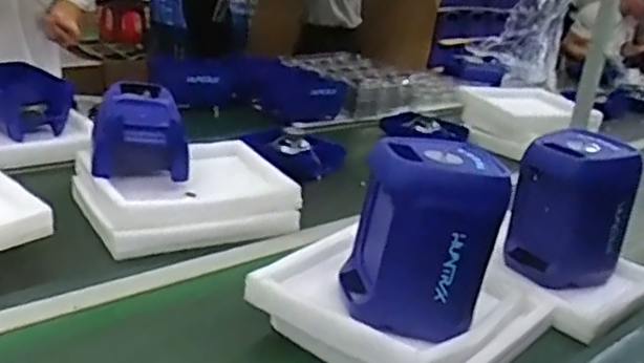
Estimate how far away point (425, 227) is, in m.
0.868
